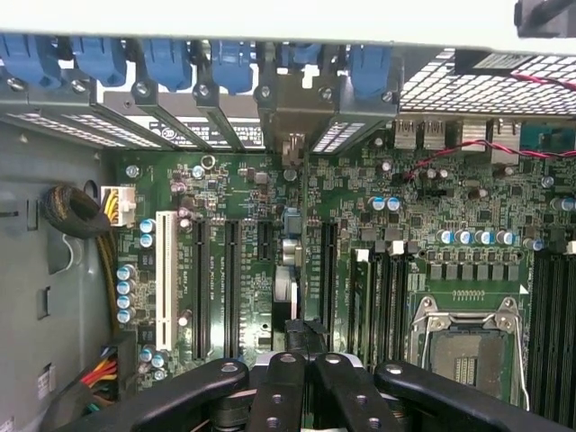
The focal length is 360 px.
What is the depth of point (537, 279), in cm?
23.4
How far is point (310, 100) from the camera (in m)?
0.115
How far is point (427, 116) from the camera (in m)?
0.200
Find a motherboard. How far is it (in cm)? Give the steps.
Position in the image: (409, 256)
Edge pixels: (119, 251), (533, 272)
Size in pixels = sqrt((533 - 119)**2 + (272 - 251)**2) = 415 px
Real size ~ 27.3 cm
Distance = focal length * real size / size in pixels = 360 * 27.3 / 415 = 23.7 cm
